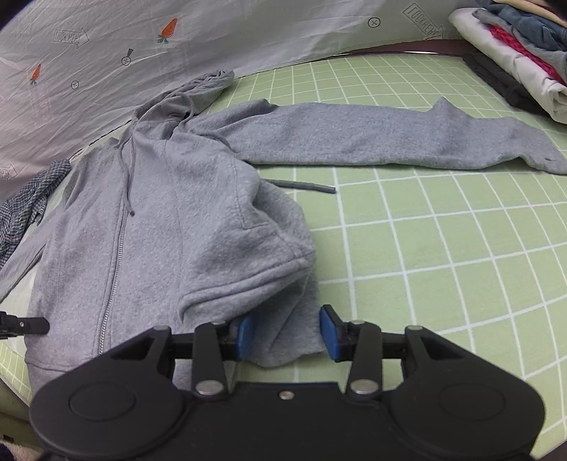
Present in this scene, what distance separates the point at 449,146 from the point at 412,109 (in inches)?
4.06

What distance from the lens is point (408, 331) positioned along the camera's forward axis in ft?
0.277

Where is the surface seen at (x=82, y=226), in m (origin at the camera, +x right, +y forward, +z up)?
(-0.257, 0.254, 0.025)

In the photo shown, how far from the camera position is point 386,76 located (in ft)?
1.178

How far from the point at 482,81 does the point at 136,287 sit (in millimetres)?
605

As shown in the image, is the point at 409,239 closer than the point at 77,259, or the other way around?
the point at 409,239

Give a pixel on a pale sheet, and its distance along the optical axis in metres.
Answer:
[247,32], 0.420 metres

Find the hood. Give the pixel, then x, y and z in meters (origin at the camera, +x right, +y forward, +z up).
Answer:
(205, 83), at (-0.172, 0.450, 0.334)

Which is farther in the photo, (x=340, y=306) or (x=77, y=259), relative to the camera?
(x=77, y=259)

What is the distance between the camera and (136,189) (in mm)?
278

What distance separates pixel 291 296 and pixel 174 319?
3.10 inches

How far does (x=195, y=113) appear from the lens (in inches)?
16.28

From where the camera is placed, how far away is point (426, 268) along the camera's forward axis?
0.550 ft

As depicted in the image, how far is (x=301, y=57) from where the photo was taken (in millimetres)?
456

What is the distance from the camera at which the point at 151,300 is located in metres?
0.170

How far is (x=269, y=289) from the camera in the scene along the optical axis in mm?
114

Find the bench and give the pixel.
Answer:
[443, 248]

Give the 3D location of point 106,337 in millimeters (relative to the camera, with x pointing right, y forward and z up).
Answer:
(-150, 169, -75)

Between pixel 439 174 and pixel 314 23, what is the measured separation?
0.440 meters

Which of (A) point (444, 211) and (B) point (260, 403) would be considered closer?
(B) point (260, 403)
